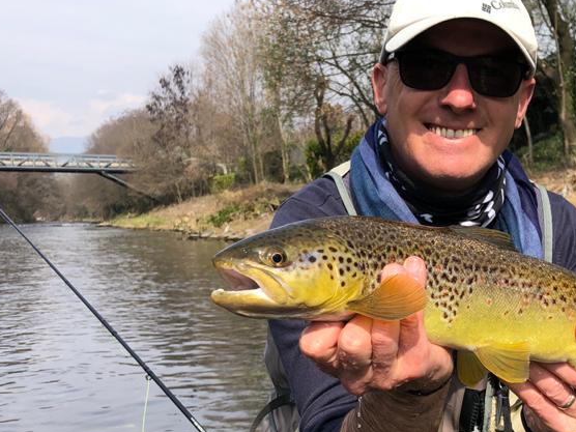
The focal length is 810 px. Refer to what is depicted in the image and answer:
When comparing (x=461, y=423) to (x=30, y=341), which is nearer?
(x=461, y=423)

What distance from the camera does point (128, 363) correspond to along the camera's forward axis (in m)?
11.2

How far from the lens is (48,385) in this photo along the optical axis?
32.2 feet

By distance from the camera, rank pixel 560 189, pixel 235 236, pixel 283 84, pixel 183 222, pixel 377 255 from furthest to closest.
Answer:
pixel 183 222
pixel 235 236
pixel 283 84
pixel 560 189
pixel 377 255

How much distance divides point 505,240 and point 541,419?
516 millimetres

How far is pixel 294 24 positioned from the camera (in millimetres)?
26374

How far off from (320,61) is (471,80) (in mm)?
26145

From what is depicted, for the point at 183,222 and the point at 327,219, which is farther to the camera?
the point at 183,222

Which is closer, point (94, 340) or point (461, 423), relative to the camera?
point (461, 423)

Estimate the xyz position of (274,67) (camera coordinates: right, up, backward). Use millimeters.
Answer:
(-467, 5337, -30054)

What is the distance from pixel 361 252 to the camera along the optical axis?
2.03m

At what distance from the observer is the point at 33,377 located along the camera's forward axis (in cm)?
1025

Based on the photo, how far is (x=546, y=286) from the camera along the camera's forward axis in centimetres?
221

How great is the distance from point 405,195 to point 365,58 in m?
25.7

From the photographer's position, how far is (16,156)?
74.5m

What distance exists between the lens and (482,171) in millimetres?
2633

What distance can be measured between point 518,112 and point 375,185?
1.96 feet

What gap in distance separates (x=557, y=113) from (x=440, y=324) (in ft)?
82.3

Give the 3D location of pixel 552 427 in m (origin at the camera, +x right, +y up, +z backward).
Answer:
(0.72, -0.57, -2.12)

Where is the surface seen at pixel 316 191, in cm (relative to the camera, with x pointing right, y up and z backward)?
(10, 8, -271)

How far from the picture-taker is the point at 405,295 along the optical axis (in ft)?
6.03

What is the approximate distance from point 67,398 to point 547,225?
7529mm

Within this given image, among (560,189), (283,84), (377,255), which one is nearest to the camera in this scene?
(377,255)
